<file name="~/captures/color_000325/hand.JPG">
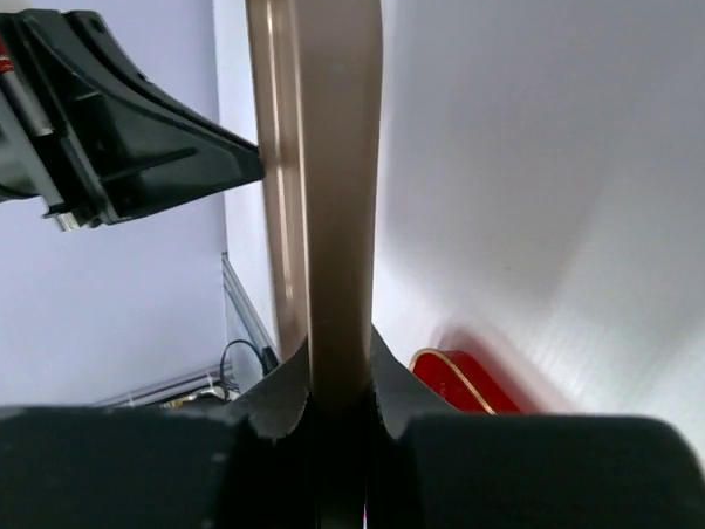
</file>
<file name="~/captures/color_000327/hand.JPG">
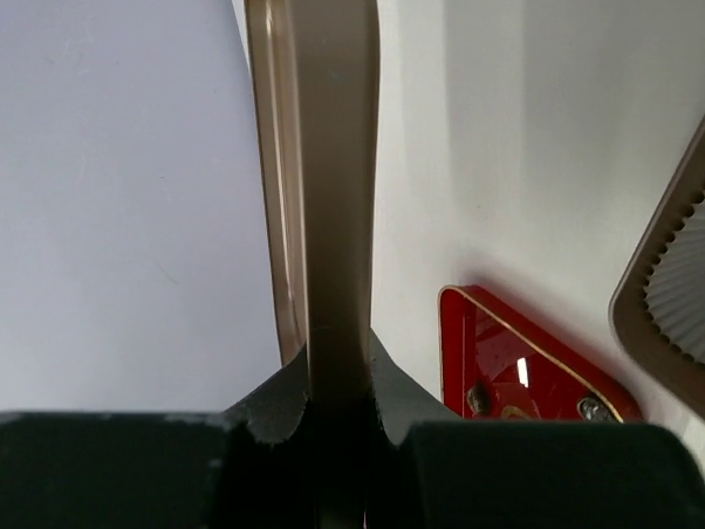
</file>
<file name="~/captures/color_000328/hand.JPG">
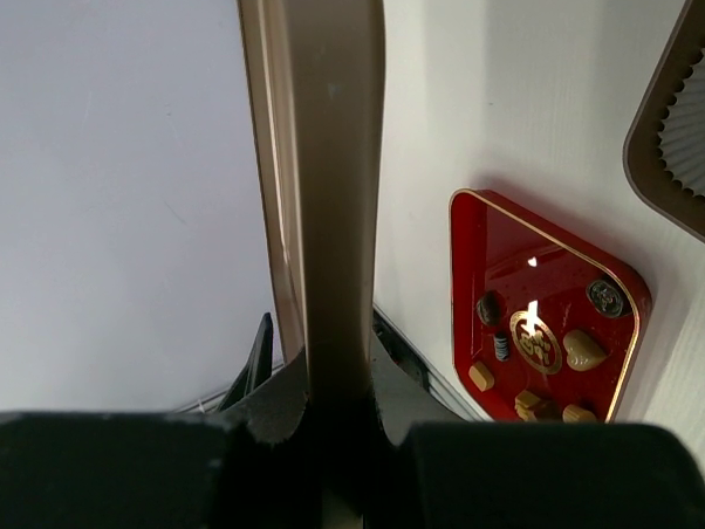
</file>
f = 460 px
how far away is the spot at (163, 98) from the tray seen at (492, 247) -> They're about 56.0 cm apart.
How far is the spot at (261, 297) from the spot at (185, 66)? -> Estimated: 45.7 cm.
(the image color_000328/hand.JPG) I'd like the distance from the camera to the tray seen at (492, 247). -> Looks like 36.3 cm.
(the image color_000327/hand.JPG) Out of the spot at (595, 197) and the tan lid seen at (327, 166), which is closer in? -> The tan lid seen at (327, 166) is the nearer one.
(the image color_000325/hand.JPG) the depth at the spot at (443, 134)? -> The camera is 23.7 cm from the spot at (443, 134).
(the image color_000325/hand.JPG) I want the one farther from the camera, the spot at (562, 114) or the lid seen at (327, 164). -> The spot at (562, 114) is further.
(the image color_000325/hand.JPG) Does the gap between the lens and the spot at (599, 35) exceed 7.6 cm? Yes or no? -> Yes
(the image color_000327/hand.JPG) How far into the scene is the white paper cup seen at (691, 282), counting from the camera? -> The camera is 17.0 cm from the white paper cup seen at (691, 282).
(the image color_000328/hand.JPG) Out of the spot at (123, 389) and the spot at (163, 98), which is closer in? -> The spot at (163, 98), by the look of it.
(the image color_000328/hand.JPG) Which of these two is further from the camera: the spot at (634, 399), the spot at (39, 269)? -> That would be the spot at (39, 269).
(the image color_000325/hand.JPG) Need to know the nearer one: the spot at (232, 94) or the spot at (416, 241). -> Going with the spot at (416, 241).
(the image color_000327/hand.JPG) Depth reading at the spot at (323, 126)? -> The camera is 6.2 cm from the spot at (323, 126).
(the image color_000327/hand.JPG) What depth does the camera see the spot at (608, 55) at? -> Depth: 18.7 cm.
